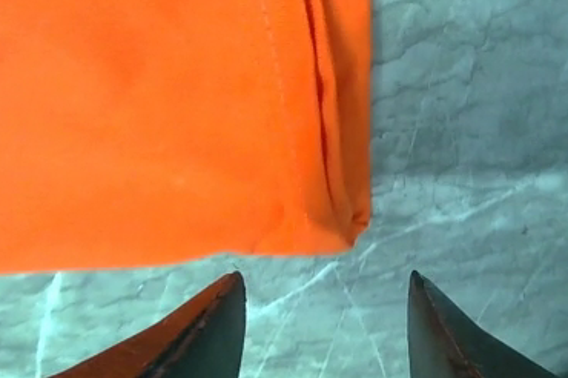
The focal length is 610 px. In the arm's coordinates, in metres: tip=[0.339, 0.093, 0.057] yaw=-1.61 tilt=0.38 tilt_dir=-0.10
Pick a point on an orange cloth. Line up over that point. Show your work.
Orange cloth: pixel (106, 48)
Where the gripper would land: (325, 217)
Offset right in the picture ~ -0.056 m
Offset up in the picture ~ 0.051 m
Picture right, in the arm's axes = (cos(yaw), sin(yaw)) = (cos(-1.61), sin(-1.61)) = (-0.039, -0.999)
Picture up, in the arm's axes = (-sin(yaw), cos(yaw)) = (0.999, -0.039)
Move = offset right * picture right + offset up * picture up = -0.056 * (-0.039, -0.999) + 0.051 * (0.999, -0.039) = (0.053, 0.054) m
New position = tip + move = (0.339, 0.093) + (0.053, 0.054) = (0.392, 0.147) m
Length of the move = sqrt(0.053**2 + 0.054**2) = 0.076 m
Already lined up (within 0.02 m)? 0.076 >= 0.02, so no
